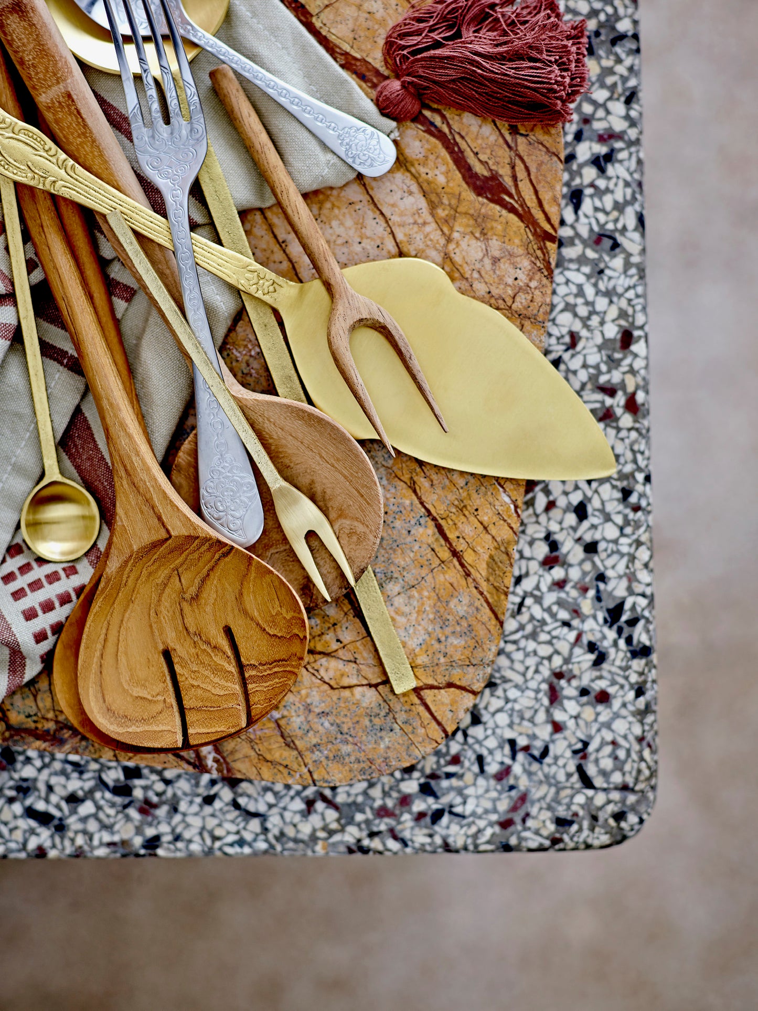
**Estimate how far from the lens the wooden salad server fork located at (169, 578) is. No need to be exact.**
39 cm

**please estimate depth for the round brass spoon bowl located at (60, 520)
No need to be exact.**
40 cm

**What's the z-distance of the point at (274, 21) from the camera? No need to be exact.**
40 cm

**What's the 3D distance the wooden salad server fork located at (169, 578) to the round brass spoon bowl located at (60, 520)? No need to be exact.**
5 cm

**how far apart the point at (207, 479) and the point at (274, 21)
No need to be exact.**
17 cm

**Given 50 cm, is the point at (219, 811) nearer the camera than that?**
yes

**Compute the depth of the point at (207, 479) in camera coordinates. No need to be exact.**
39 cm

